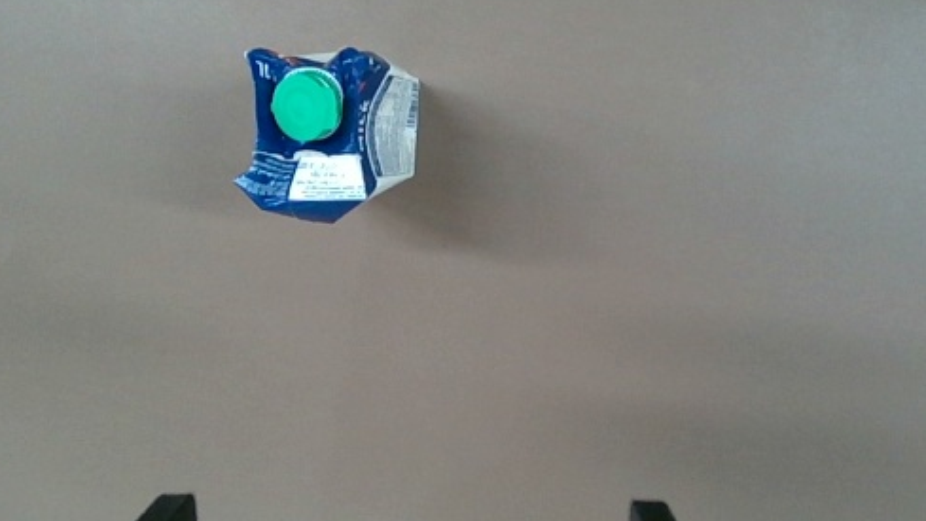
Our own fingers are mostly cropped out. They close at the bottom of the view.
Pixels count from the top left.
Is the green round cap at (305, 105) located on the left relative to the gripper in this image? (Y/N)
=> Y.
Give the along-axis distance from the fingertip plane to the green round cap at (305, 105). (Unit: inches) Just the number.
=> 7.3
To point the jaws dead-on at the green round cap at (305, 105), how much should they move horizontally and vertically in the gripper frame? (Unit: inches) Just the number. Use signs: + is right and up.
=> (-2.4, 4.2)
